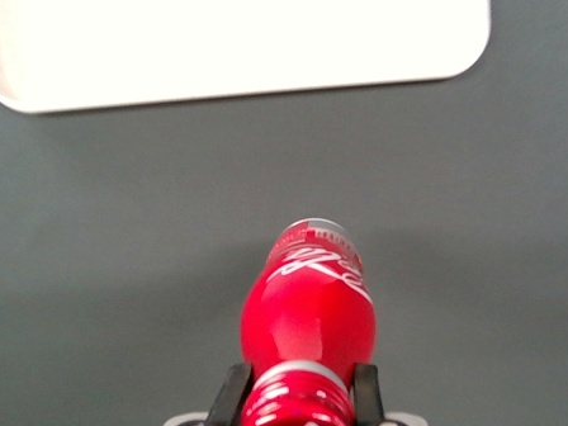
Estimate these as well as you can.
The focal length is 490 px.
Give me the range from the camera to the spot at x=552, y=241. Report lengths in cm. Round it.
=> 38 cm
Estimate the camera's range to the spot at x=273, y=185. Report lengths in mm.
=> 382 mm
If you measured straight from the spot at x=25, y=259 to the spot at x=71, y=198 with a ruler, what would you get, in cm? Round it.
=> 6 cm
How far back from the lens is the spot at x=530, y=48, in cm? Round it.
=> 36 cm
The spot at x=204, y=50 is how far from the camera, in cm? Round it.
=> 37 cm
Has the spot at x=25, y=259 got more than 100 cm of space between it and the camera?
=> no
